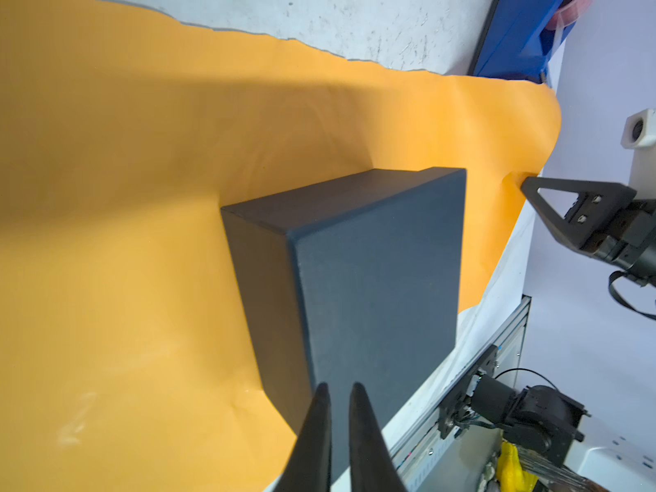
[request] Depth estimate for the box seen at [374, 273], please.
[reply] 5.1 in.
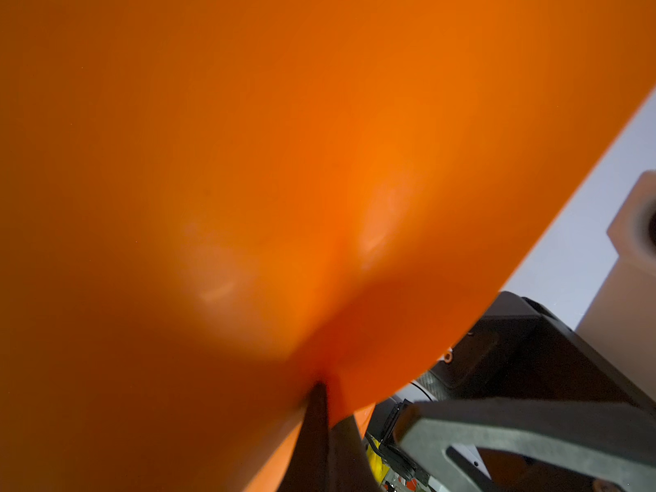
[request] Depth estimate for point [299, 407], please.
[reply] 4.0 in.
